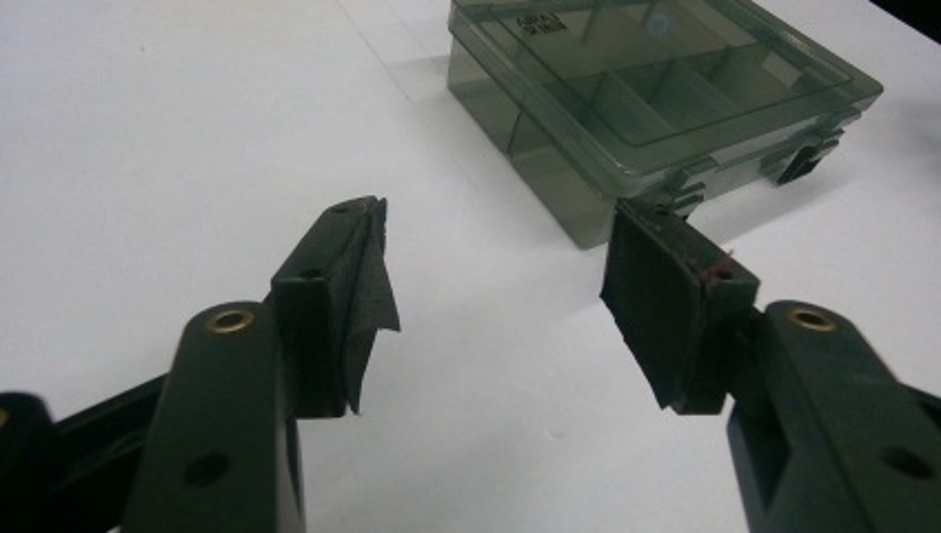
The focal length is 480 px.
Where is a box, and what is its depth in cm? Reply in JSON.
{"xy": [624, 136], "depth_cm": 19.2}
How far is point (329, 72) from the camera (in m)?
0.25
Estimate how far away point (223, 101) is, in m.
0.23
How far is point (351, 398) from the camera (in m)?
0.09
